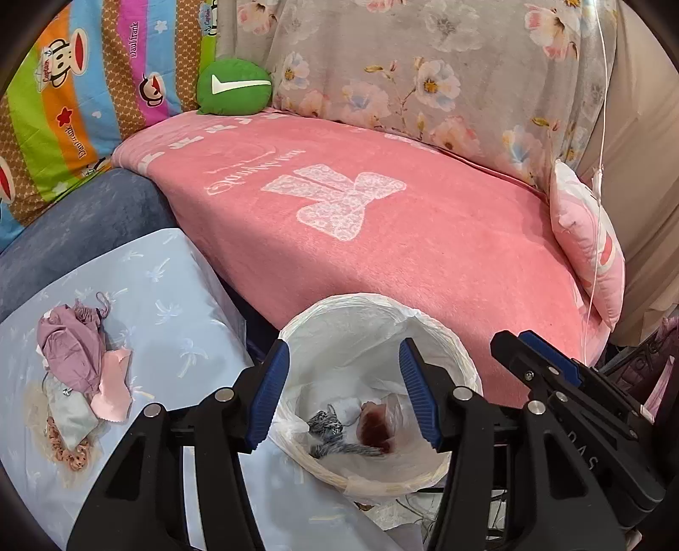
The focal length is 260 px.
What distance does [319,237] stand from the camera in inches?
15.19

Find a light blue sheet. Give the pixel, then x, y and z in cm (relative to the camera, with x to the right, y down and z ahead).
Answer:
(169,305), at (-24.8, 4.1, 30.7)

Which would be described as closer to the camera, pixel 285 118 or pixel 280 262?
pixel 280 262

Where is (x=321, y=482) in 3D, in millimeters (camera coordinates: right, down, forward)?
(-23, 200, 195)

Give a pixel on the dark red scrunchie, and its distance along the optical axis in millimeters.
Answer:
(375, 428), 379 millimeters

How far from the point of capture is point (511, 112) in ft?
1.86

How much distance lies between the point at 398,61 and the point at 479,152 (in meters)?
0.41

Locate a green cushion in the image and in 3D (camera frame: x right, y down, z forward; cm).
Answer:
(232, 86), at (-48.3, -81.9, 82.2)

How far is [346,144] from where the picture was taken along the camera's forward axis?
0.69 meters

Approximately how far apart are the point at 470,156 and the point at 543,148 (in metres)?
0.27

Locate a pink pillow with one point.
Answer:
(595, 249)

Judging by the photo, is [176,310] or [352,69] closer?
[176,310]

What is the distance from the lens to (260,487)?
181 mm

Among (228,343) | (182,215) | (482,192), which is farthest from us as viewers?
(482,192)

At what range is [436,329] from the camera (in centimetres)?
32.9

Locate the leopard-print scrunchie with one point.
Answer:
(74,459)

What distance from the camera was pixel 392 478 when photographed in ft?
0.71

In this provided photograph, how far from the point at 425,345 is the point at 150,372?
0.37 meters

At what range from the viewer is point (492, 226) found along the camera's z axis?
1.600 ft

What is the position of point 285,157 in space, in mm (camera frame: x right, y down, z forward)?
(-148, -298, 588)

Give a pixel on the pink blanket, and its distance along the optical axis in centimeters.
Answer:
(381, 220), 44.0 centimeters

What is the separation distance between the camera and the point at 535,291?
373mm

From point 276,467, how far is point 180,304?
24.9 cm
